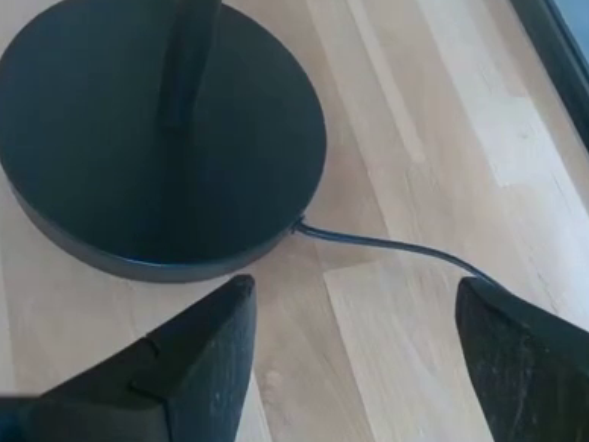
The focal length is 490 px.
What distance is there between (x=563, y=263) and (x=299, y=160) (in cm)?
19.4

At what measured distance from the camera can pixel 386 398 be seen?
0.237 m

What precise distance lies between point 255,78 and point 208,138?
47 millimetres

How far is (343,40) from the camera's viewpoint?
324 mm

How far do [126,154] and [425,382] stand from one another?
18.3cm

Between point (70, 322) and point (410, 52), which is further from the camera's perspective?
point (410, 52)

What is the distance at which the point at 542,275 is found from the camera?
0.984 feet

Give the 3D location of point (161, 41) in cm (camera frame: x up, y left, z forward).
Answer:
(8.8, 6.5, 24.2)

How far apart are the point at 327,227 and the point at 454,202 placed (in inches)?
3.58

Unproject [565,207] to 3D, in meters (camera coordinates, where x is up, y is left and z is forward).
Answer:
(0.009, -0.188, 0.331)

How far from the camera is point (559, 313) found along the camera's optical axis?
29.2cm

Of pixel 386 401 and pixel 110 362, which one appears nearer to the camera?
pixel 110 362

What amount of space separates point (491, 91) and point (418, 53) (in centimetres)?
6.2

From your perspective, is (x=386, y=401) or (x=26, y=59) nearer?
(x=26, y=59)

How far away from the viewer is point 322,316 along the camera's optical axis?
243 mm

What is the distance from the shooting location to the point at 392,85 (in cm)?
32.1

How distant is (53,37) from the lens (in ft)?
0.736

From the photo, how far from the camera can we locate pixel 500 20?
1.283 ft

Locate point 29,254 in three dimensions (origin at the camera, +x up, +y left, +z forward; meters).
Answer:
(-0.014, 0.114, 0.211)

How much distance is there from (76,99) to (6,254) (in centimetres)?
7.3

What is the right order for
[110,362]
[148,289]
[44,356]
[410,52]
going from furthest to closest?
[410,52]
[148,289]
[44,356]
[110,362]

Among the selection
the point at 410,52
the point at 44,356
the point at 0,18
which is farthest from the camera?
the point at 410,52

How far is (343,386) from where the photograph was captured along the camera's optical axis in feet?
0.762
